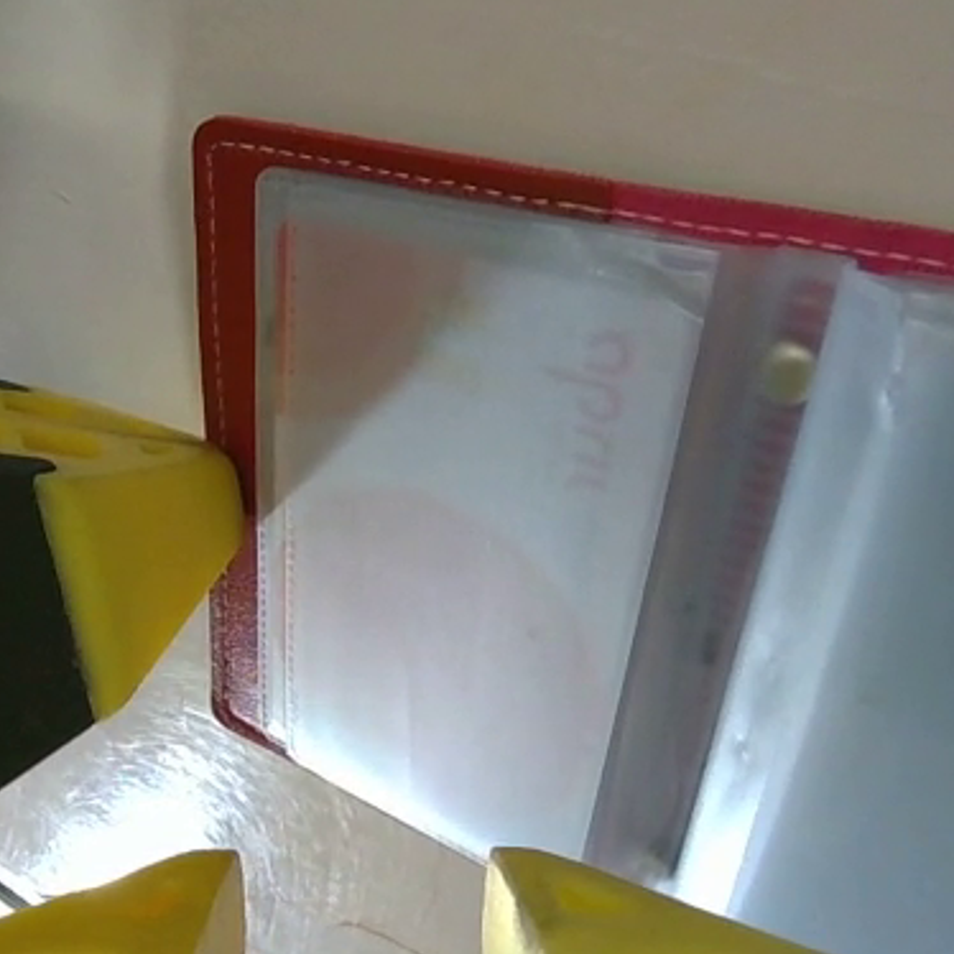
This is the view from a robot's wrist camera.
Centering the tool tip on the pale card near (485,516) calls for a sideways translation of 1.5 centimetres to the right.
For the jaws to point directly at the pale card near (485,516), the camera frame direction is up.
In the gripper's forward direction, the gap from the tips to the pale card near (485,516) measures 4.6 centimetres.
